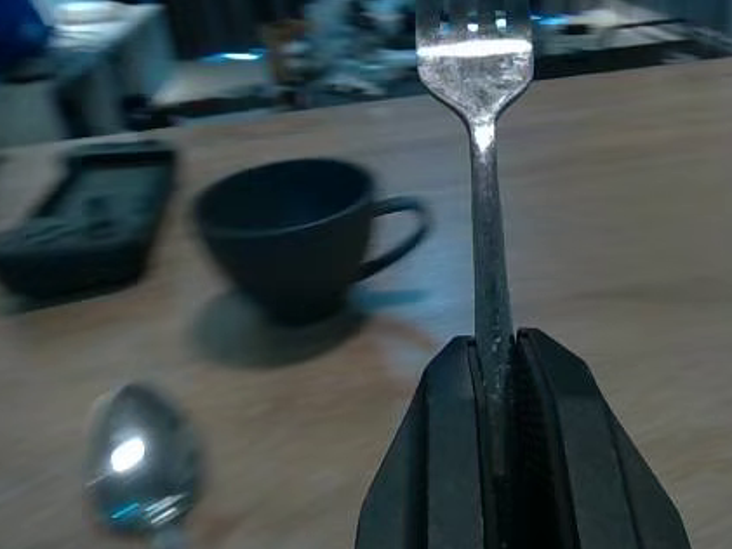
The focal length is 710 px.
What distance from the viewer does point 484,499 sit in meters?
0.07

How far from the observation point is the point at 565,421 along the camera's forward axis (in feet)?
0.26

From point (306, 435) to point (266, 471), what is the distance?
25 mm

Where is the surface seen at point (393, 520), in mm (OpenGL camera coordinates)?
(3, -25, -71)

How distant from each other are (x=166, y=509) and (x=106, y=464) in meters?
0.04

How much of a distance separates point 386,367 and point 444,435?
266 millimetres

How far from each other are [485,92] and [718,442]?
0.20 meters

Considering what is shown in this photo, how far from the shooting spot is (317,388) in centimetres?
33.7

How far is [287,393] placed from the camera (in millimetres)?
335

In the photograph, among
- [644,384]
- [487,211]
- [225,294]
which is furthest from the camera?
[225,294]

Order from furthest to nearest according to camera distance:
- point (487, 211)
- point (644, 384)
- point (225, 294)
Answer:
1. point (225, 294)
2. point (644, 384)
3. point (487, 211)

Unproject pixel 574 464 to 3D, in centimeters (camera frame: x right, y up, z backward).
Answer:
(2.2, -2.0, -7.4)

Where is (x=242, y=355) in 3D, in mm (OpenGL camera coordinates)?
(-63, -42, -370)

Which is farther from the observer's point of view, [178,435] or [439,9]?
[178,435]

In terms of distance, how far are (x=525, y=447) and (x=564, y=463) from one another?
0.042 feet

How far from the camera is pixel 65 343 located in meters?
0.41

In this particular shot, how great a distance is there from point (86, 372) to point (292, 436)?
134mm

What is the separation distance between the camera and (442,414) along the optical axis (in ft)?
0.27

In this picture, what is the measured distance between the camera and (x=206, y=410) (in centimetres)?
33.0

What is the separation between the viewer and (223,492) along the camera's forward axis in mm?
280

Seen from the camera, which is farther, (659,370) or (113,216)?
(113,216)

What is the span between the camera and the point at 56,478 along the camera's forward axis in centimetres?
30.2

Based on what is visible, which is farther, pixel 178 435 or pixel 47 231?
pixel 47 231
